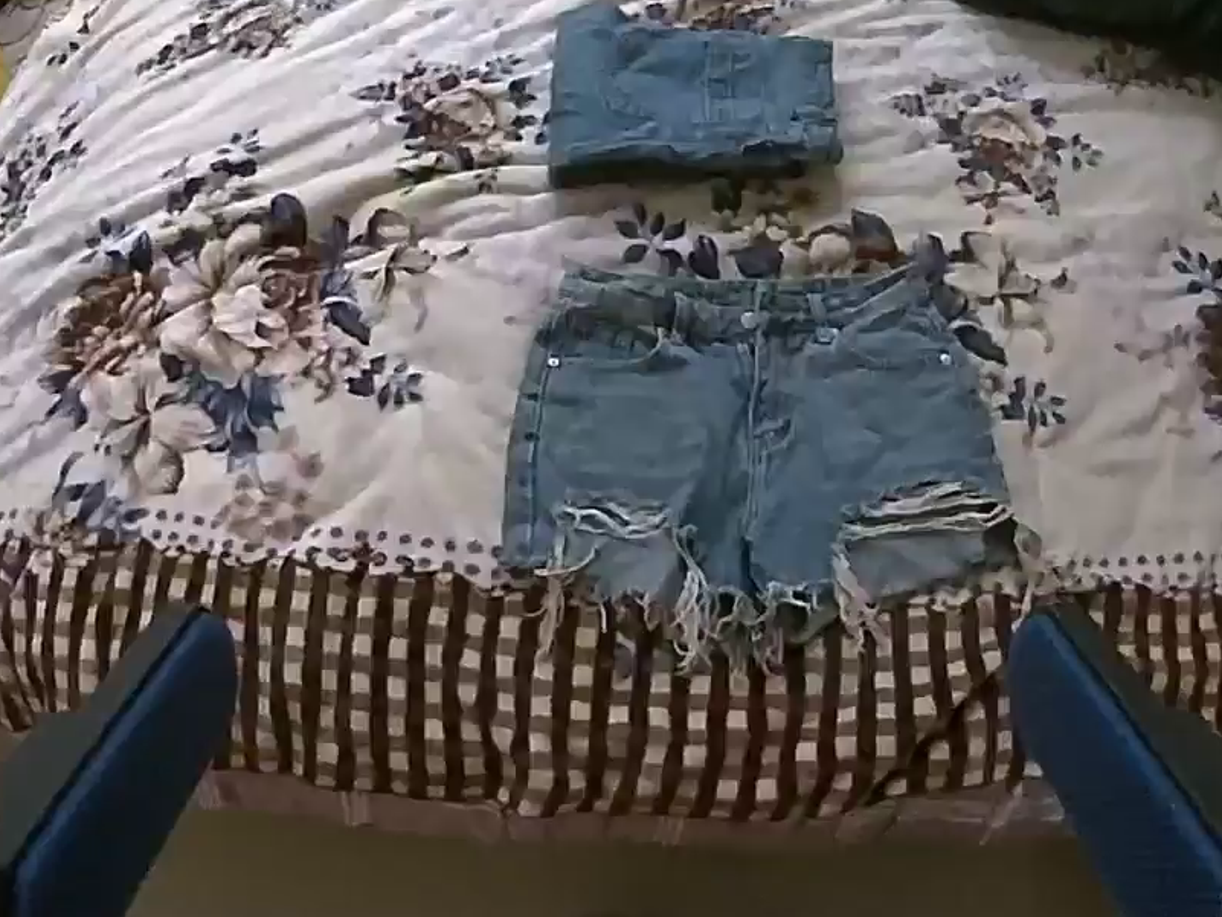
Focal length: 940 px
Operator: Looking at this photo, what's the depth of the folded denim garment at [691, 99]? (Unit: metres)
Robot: I'd estimate 0.921 m.
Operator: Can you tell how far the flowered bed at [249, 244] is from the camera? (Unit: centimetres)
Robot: Approximately 88.1 cm.
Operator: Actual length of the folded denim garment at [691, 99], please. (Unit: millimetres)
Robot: Looks like 297 mm.
